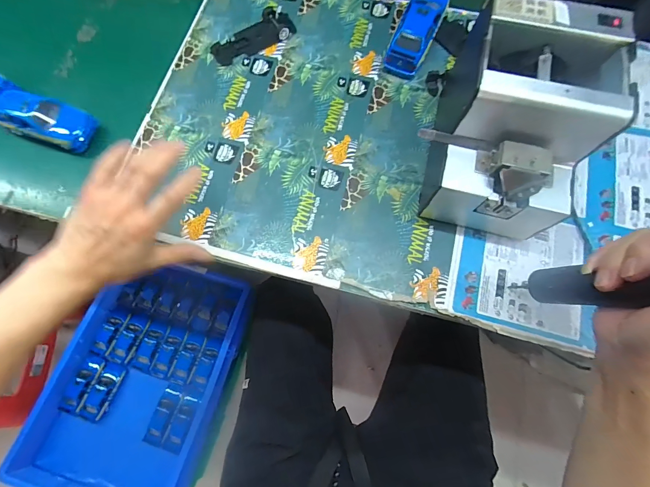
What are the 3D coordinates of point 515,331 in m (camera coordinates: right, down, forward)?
(0.202, 0.094, 0.356)

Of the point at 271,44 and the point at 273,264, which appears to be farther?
the point at 271,44

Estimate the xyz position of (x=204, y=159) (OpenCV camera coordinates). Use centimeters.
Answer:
(-15.7, -10.9, 41.8)

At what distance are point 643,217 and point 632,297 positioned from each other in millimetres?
247

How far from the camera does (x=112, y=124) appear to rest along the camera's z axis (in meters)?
0.460

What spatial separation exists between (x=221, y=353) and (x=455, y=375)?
21.06 inches

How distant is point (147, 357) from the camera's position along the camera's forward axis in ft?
2.656

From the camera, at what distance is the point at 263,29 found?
48.2 centimetres

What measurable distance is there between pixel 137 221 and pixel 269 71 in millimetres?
290

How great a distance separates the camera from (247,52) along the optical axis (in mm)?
472

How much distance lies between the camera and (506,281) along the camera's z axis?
380mm

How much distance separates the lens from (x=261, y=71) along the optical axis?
46.4 centimetres

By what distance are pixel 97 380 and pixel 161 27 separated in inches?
31.42

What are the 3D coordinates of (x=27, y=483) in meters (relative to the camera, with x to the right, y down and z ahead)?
(-0.643, 0.519, 0.673)

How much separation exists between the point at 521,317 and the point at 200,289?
2.426 ft

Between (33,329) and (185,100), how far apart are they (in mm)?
328

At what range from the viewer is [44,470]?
696 mm

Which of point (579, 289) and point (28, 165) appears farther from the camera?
point (28, 165)

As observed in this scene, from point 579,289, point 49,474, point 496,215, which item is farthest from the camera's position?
point 49,474

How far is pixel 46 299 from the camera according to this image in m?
0.289

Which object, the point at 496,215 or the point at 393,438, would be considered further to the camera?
the point at 393,438

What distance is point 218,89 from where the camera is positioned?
45.2cm

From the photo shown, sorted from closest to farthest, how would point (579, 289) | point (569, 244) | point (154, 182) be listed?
point (579, 289) → point (154, 182) → point (569, 244)
